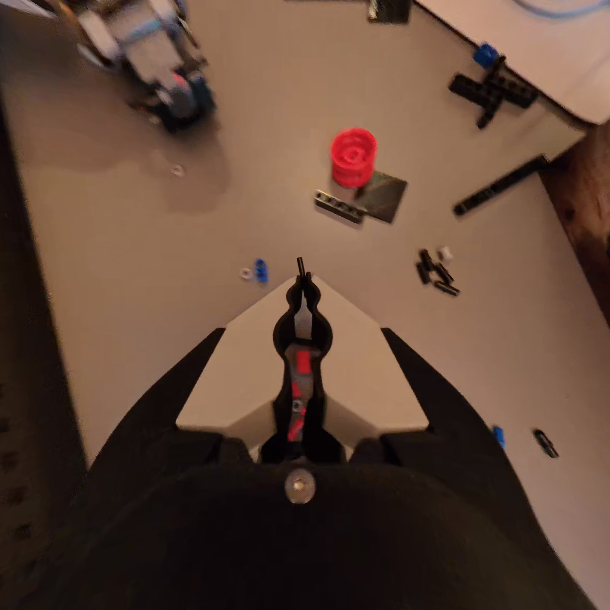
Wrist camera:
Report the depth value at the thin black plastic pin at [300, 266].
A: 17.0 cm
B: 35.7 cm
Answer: A: 17.0 cm
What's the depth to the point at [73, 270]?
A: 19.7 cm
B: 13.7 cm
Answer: A: 19.7 cm
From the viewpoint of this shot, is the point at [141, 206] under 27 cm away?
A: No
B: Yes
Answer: B: Yes
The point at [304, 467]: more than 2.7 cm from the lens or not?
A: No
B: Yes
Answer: B: Yes
